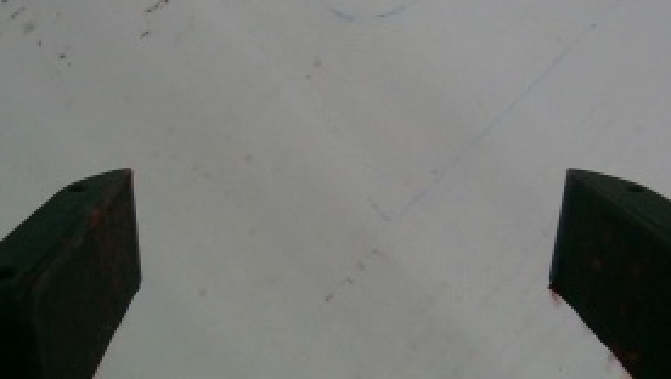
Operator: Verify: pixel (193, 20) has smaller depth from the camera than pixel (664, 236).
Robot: Nope
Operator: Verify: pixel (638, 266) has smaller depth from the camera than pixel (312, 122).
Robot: Yep
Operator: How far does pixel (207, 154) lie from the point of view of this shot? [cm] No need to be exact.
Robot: 23 centimetres
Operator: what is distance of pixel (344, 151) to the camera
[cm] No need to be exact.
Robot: 24 centimetres
